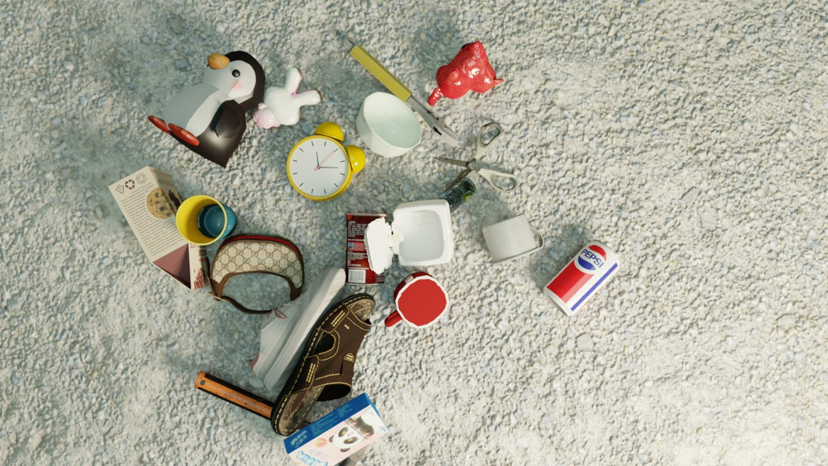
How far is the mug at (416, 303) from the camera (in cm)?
101.2
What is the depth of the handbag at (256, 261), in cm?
101.6
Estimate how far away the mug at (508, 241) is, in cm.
103.6
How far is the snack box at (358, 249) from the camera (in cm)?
102.0
